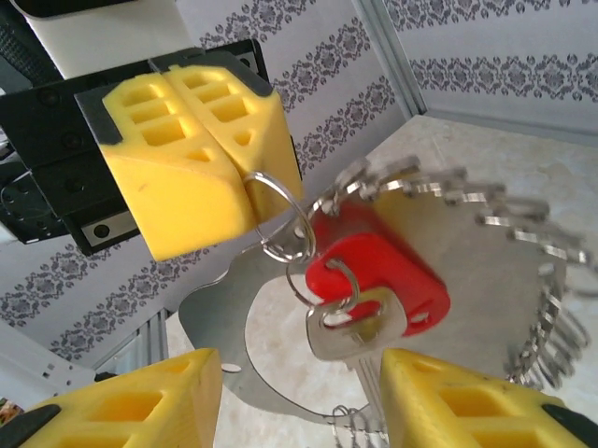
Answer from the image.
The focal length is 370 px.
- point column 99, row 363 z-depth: 78.9 cm
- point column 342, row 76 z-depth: 77.0 cm
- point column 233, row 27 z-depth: 66.0 cm
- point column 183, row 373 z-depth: 7.6 cm
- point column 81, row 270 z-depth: 72.2 cm
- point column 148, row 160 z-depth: 8.5 cm
